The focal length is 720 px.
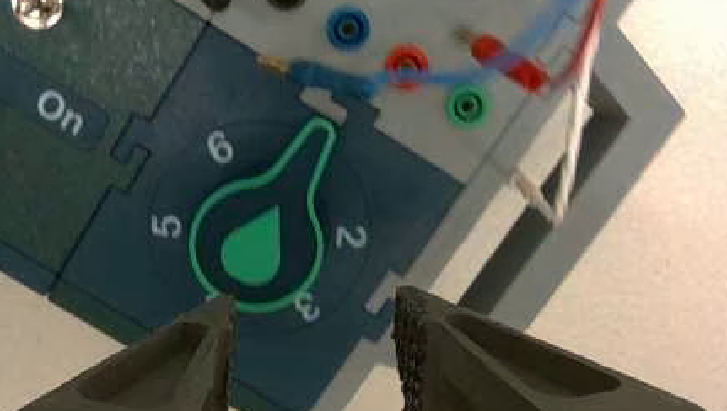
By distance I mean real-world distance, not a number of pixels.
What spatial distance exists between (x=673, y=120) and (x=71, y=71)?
19.5cm

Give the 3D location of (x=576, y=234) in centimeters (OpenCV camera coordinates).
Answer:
(6.9, 1.0, 25.1)

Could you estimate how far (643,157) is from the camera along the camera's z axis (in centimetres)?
24.8

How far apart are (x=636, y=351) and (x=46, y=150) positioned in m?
0.274

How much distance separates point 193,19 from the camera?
0.725 ft

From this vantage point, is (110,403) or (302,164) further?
(302,164)

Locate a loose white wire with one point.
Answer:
(574, 130)

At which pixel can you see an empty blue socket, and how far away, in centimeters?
[348,27], 22.6 centimeters

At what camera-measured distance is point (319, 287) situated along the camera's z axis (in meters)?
0.246

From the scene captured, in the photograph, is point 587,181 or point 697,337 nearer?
point 587,181

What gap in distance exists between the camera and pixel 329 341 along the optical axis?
9.87 inches

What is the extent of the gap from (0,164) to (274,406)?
0.126 m

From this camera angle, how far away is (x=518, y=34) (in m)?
0.234

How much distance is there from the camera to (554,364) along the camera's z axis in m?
0.102

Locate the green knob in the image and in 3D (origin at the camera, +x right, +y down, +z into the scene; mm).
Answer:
[265,234], at (-31, 9, 218)

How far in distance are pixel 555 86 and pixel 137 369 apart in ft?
0.594

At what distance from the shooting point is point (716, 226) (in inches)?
13.35

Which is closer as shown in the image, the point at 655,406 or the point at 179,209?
the point at 655,406

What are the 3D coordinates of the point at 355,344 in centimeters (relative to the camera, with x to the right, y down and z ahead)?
(-0.4, 4.8, 25.2)

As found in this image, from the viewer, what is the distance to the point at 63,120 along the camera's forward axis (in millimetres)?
223
